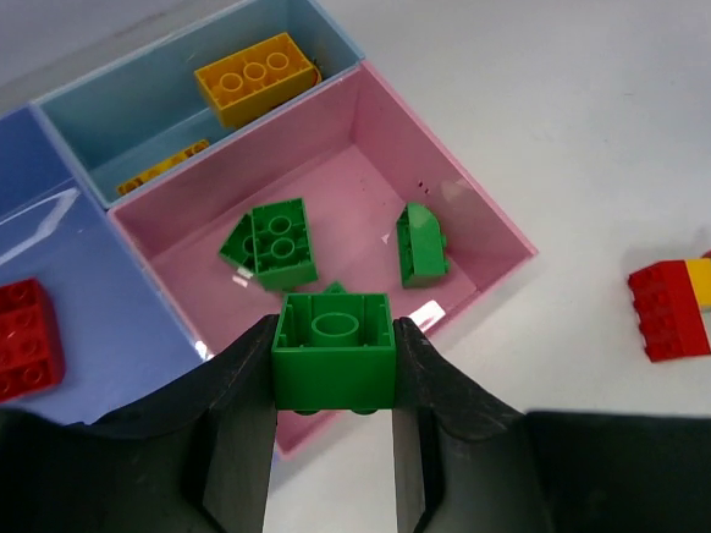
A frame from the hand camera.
If a marble started at the yellow brick at [701, 272] and rolled straight toward the right edge of the photo, would it cross the photo's centre line? Answer: no
Horizontally in the camera view, the space between the yellow brick at [701, 272] and the green lego at [335, 345] lies on which side of the green lego at [335, 345], right or left? Answer: right
Considering only the yellow brick at [701, 272] and the green lego at [335, 345], is the green lego at [335, 345] in the foreground or the background? Answer: the foreground
